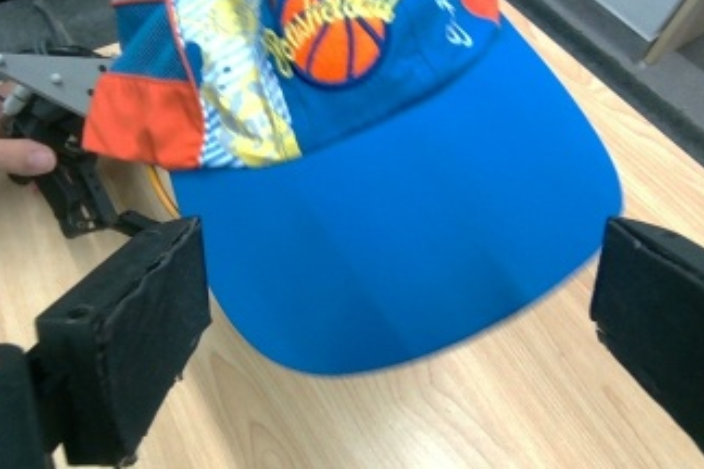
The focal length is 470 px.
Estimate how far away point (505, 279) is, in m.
0.13
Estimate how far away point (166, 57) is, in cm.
17.8
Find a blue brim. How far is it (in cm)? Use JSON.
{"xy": [387, 242], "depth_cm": 13.9}
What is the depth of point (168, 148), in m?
0.18
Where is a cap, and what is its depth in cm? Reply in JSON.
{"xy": [368, 133], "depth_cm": 14.8}
